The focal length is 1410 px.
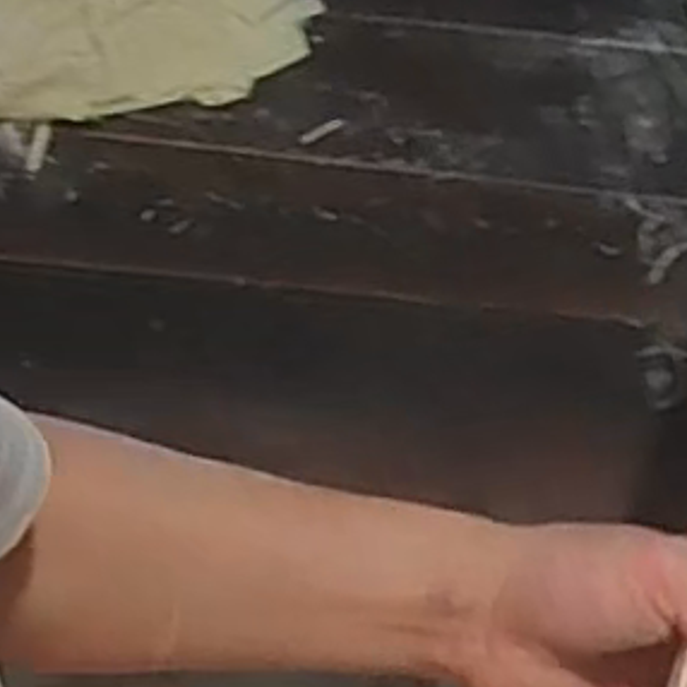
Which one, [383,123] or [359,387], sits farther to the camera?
[383,123]

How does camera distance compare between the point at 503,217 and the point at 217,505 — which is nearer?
the point at 217,505

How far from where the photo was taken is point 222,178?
3.434 feet

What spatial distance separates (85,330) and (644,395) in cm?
39.3

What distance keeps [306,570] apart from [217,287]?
49.6cm

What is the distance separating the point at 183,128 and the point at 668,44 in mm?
396

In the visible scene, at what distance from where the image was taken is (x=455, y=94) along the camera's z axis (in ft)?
3.57

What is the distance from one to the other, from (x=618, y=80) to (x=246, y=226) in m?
0.33

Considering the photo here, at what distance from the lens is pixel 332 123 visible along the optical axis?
1072 mm

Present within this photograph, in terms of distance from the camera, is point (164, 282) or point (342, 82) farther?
point (342, 82)

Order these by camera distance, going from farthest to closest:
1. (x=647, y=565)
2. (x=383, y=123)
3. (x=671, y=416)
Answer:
(x=383, y=123)
(x=671, y=416)
(x=647, y=565)

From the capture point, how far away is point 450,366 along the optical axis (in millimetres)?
970

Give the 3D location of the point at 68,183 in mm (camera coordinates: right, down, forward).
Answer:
(-203, -118, 1042)

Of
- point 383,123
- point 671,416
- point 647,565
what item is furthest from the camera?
point 383,123

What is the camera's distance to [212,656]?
53.2 centimetres

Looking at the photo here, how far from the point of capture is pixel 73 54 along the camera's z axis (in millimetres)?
1083

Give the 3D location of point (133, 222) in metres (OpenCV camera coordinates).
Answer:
(-0.152, -0.088, 1.021)

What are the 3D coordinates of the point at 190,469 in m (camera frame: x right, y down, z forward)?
(-0.059, 0.049, 0.542)

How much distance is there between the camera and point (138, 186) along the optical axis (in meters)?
1.04

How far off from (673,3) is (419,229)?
314 mm

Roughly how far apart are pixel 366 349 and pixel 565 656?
1.590ft

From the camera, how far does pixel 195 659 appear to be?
0.53 metres

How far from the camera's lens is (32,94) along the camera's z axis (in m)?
1.08
